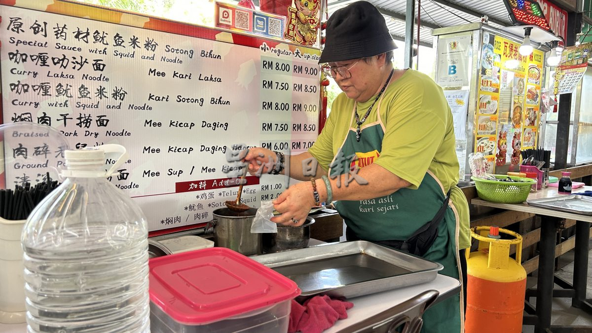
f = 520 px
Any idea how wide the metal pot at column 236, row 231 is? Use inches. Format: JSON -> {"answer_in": 6.3}
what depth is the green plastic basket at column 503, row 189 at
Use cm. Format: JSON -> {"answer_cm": 246.8}
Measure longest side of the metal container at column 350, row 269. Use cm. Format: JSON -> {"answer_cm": 46.9}
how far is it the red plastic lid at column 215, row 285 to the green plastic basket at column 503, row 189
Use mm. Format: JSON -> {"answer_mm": 1900}
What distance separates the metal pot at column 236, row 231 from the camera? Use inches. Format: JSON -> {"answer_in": 53.1}
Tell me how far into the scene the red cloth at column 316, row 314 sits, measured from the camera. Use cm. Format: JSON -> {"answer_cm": 100.7}
